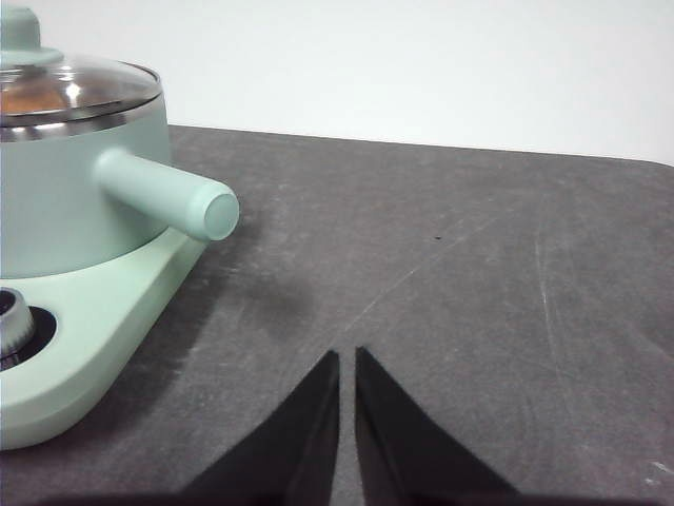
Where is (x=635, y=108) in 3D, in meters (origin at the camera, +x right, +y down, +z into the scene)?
(0.401, -0.198, 0.660)

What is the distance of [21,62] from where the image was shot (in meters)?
0.268

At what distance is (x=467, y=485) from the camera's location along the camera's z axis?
0.067 meters

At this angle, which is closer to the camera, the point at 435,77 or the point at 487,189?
the point at 487,189

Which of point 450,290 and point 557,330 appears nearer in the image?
point 557,330

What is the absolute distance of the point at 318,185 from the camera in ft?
1.840

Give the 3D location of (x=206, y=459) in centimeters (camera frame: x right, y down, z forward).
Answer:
(-7.1, 10.6, 24.4)

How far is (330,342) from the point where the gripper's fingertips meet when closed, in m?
0.206

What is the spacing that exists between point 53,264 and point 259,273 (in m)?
0.152

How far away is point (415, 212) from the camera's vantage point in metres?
0.509

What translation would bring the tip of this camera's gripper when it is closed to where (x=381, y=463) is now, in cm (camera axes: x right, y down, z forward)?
(0.5, 0.7, -4.1)

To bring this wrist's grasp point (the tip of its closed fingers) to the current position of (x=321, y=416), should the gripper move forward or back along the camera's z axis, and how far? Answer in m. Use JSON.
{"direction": "back", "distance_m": 0.036}

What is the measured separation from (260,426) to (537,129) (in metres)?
0.700

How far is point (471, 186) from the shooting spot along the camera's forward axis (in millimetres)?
584

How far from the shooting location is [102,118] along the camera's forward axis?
260 mm

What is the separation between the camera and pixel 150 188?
0.812 ft

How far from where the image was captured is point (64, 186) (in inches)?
10.16

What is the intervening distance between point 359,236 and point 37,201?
27.0 cm

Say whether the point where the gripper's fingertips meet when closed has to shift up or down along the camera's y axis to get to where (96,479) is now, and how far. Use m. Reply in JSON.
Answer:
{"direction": "down", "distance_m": 0.081}

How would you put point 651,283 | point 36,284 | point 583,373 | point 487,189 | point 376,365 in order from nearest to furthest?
point 376,365
point 36,284
point 583,373
point 651,283
point 487,189

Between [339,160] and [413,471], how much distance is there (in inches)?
22.97

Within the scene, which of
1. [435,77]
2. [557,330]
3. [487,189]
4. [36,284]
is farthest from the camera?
[435,77]

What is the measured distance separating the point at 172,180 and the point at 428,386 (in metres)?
0.191

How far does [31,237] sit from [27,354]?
0.074 metres

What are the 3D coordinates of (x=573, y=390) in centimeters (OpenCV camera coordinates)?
(14.3, 8.7, 29.9)

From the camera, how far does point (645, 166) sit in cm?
68.7

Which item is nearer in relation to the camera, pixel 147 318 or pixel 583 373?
pixel 147 318
